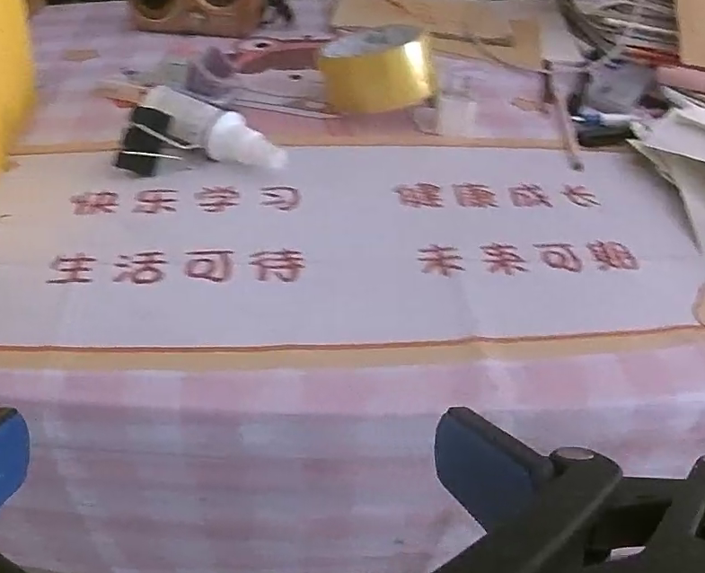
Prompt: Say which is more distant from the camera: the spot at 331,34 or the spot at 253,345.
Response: the spot at 331,34

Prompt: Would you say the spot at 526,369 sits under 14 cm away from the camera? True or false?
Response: false

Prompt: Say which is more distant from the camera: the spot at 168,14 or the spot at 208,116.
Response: the spot at 168,14

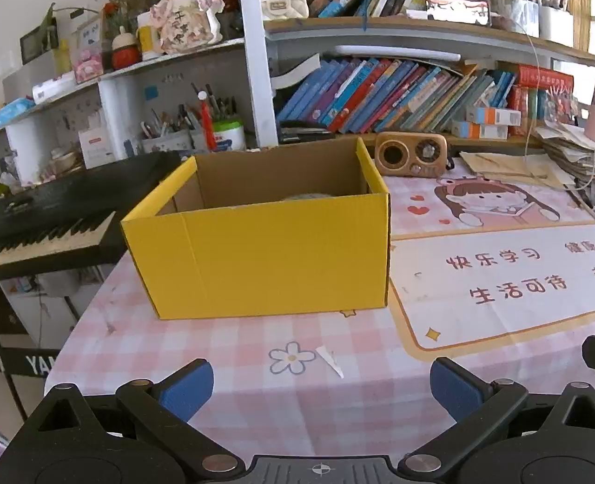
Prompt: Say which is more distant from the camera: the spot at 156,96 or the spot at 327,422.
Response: the spot at 156,96

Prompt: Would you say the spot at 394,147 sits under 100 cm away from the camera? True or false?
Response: true

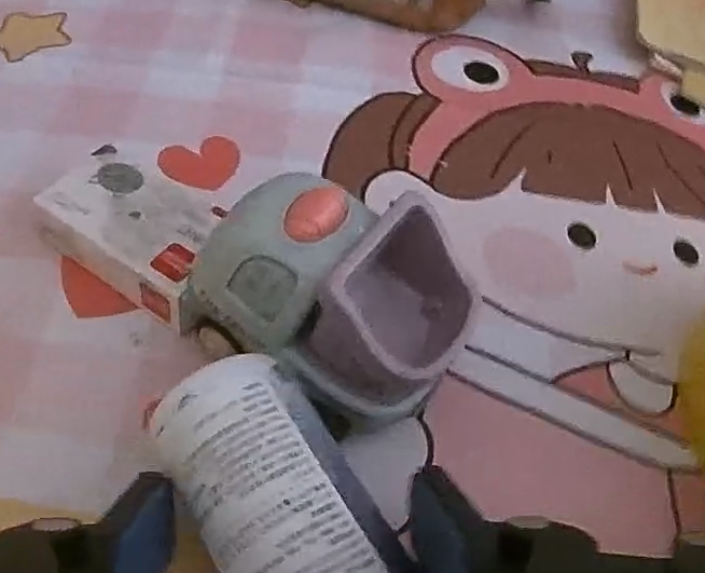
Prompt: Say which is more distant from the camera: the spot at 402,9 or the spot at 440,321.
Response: the spot at 402,9

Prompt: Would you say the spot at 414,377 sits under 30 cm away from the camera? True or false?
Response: true

